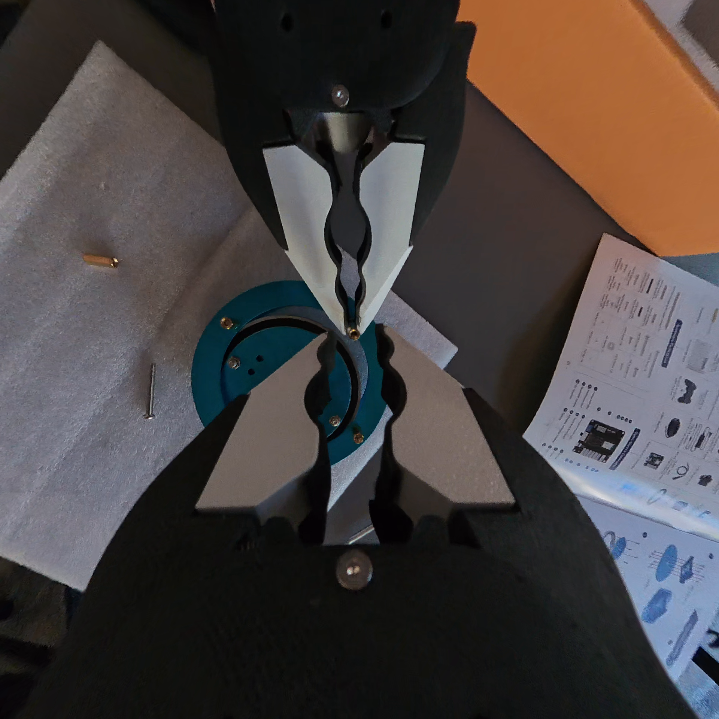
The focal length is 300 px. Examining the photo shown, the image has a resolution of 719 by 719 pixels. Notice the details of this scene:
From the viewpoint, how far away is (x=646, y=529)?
282mm

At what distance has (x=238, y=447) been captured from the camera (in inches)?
3.02

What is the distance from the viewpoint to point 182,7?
159 millimetres

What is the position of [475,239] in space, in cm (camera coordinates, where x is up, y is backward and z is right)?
(8.7, -21.8, 8.4)

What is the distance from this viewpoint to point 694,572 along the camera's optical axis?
292 mm

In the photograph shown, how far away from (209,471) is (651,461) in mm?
339

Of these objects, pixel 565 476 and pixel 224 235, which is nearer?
pixel 224 235

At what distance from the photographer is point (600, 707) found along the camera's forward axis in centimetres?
3.7

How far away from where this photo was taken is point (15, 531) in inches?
7.98

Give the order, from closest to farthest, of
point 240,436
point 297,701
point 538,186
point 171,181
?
point 297,701 < point 240,436 < point 171,181 < point 538,186

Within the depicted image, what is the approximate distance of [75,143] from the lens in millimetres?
171

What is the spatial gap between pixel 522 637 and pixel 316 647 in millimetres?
29

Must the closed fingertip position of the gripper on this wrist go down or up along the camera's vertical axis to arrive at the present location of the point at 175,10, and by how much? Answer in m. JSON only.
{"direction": "up", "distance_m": 0.172}

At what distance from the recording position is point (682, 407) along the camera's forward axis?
248mm

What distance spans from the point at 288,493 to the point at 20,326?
0.227 metres

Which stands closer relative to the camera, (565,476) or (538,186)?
(538,186)

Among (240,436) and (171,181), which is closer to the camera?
(240,436)

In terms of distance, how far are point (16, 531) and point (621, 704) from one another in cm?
32.0

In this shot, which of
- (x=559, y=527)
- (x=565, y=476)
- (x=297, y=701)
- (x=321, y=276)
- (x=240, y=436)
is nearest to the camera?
(x=297, y=701)

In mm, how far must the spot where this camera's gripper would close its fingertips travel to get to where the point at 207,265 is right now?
113

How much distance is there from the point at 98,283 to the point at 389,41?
7.83 inches

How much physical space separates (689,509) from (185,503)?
40.9 centimetres

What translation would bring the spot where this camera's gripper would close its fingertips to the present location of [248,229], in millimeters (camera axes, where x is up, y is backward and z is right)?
(70, -39, -70)

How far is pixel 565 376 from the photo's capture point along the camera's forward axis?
0.231 meters

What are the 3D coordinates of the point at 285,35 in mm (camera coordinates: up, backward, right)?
(100, -94, -23)

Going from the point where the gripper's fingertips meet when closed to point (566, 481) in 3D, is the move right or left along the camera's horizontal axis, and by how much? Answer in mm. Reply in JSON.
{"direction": "right", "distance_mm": 180}

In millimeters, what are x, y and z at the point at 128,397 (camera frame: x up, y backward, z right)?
(-25, -199, -152)
